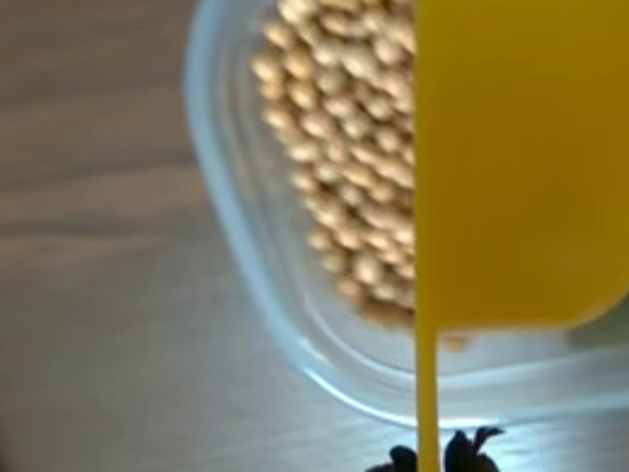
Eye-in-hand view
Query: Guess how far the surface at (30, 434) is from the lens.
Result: 293 mm
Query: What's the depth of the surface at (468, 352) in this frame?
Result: 179 mm
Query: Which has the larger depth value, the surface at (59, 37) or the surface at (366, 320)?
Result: The surface at (59, 37)
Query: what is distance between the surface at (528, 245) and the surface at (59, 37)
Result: 189 mm
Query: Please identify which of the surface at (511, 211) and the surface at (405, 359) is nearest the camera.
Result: The surface at (511, 211)
